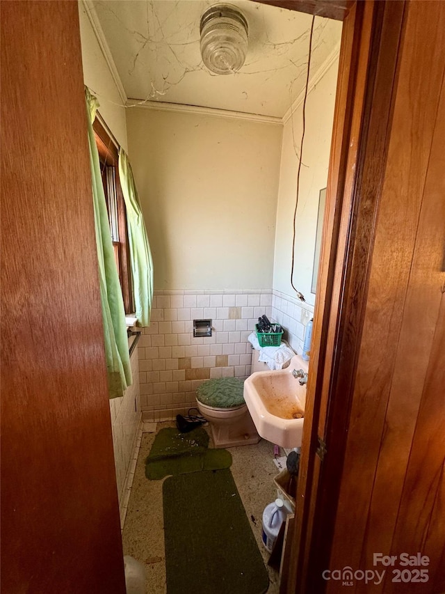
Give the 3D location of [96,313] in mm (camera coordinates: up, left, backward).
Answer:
(-42, 331, -589)

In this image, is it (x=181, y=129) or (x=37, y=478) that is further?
(x=181, y=129)

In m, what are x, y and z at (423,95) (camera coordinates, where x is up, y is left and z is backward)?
(0.44, -0.44, -0.50)

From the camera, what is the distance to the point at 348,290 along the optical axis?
566mm

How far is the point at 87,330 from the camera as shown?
542 mm

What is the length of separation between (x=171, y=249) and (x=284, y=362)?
1256 millimetres

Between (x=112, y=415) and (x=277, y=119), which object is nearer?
(x=112, y=415)

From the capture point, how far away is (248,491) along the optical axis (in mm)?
1482

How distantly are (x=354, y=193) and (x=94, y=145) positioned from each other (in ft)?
2.87

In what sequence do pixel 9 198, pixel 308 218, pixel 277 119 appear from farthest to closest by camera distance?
1. pixel 277 119
2. pixel 308 218
3. pixel 9 198

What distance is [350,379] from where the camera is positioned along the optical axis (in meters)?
0.61

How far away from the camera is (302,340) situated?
155 centimetres

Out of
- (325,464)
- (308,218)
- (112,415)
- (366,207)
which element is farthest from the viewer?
(308,218)

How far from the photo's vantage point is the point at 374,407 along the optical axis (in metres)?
0.64

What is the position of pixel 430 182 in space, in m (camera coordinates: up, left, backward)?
(0.27, -0.50, -0.54)

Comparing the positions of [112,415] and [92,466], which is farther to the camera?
[112,415]

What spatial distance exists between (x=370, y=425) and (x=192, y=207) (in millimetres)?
1784

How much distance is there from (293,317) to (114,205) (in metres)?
1.55

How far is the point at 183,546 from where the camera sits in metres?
1.21

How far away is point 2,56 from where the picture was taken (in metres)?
0.31

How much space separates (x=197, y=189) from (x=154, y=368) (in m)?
1.59

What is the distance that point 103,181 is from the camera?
1559 mm

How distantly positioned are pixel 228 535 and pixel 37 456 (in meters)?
1.40
